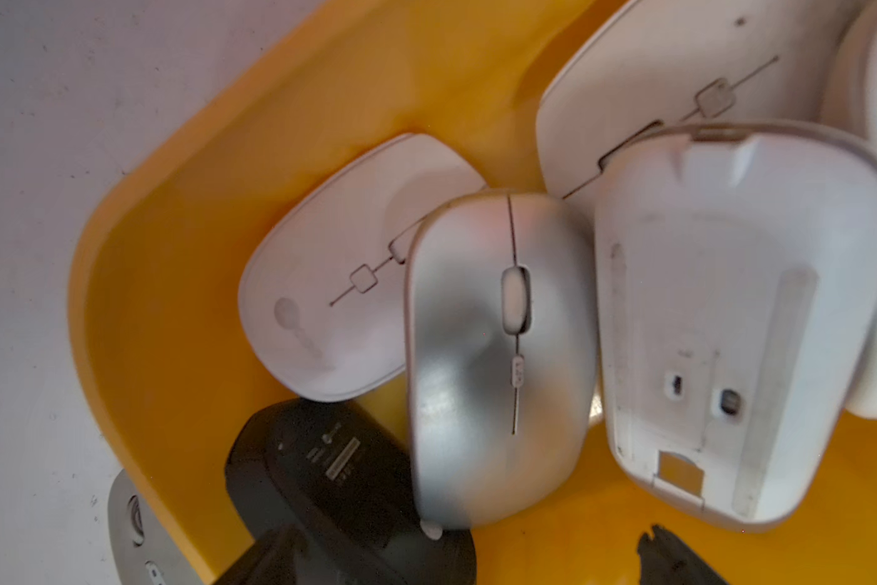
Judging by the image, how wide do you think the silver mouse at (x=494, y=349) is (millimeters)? approx. 55 mm
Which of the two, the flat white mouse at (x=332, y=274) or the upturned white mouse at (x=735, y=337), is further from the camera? the flat white mouse
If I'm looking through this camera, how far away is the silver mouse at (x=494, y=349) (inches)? approx. 4.6 in
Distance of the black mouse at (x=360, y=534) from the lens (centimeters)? approx. 12.6 cm
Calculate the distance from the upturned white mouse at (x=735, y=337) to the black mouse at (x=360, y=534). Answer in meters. approx. 0.112 m
